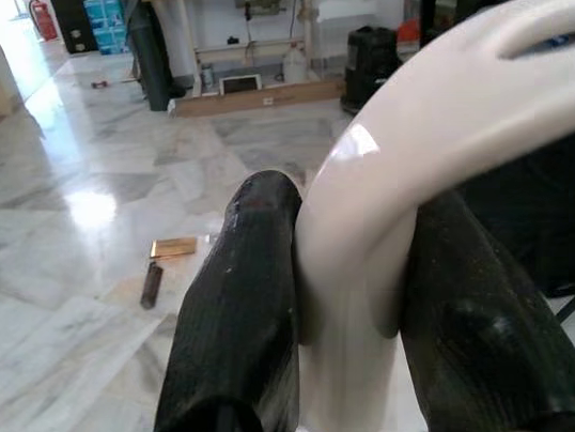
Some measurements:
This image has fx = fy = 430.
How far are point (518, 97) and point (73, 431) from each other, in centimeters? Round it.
Around 106 centimeters.
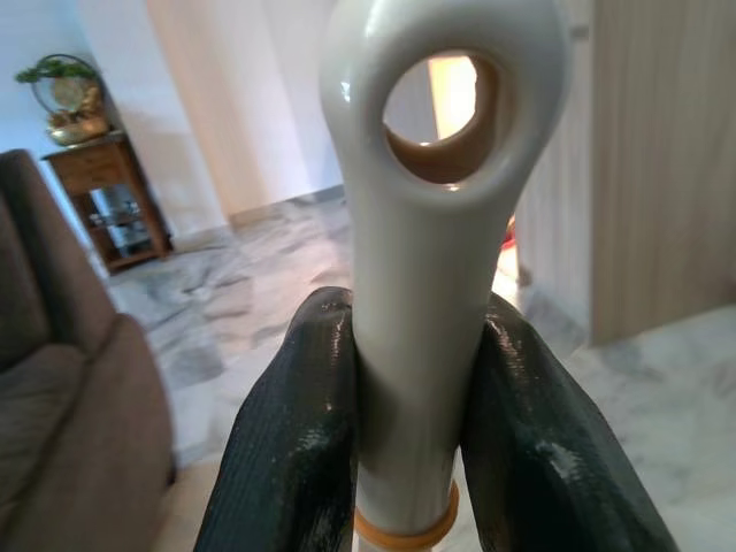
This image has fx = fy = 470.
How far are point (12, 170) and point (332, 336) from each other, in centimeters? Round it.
Around 96 centimeters.
